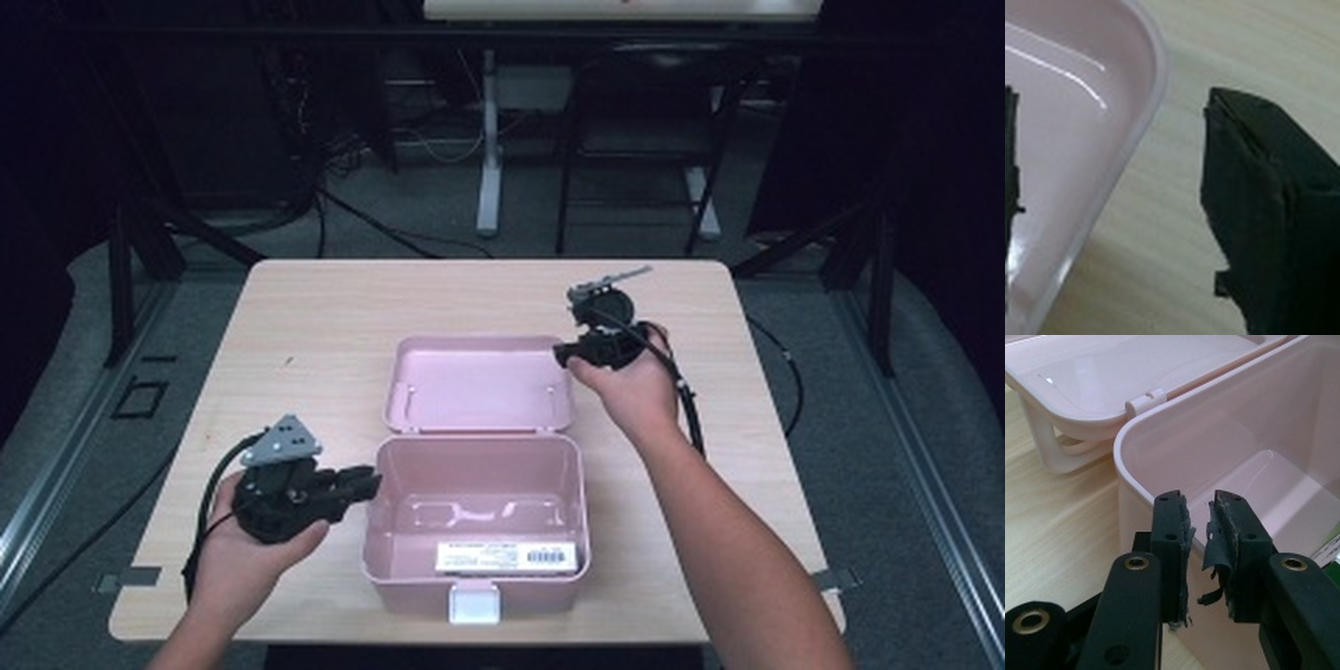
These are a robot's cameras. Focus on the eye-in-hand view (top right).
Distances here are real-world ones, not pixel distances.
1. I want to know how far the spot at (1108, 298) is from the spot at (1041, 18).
10.8 centimetres
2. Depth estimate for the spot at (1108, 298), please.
22.5 centimetres
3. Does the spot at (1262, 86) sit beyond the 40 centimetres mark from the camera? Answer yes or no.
no
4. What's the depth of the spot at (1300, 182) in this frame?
7.8 centimetres
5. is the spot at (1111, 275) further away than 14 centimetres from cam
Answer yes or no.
yes
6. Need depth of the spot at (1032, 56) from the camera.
16.1 centimetres
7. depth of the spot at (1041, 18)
15.7 centimetres
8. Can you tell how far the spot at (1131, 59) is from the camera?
15.2 centimetres
